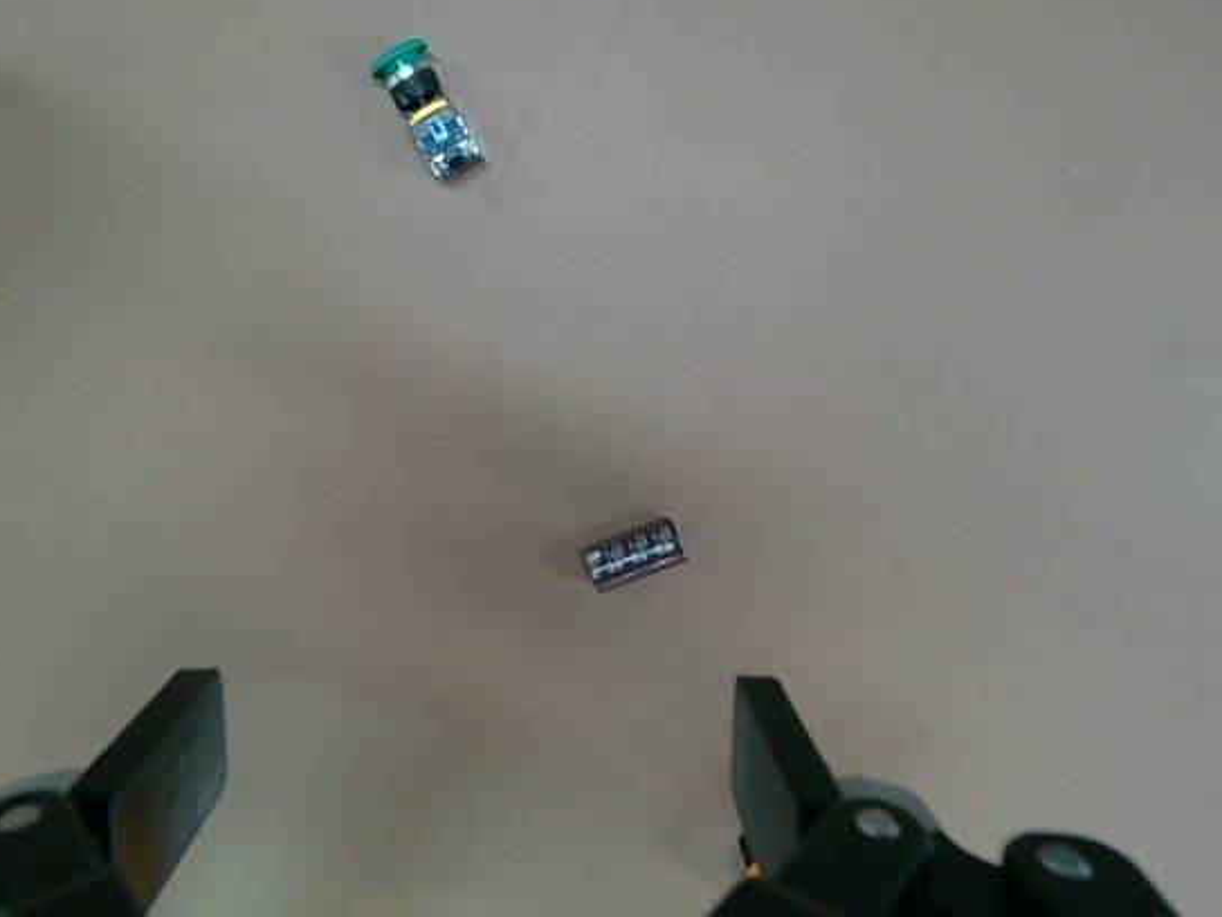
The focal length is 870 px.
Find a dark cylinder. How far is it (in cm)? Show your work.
Pixel: (634, 554)
Endpoints: (586, 571), (679, 537)
Size in pixels = √((679 − 586)² + (571 − 537)²) = 99 px
True size ≈ 6.3 cm
Distance = focal length × true size / size in pixels = 870 × 6.3 / 99 = 55.4 cm
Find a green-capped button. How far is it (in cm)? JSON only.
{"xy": [421, 109], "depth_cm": 51.0}
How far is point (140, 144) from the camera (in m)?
0.54
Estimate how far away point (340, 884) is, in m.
0.62
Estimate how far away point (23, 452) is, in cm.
57.5
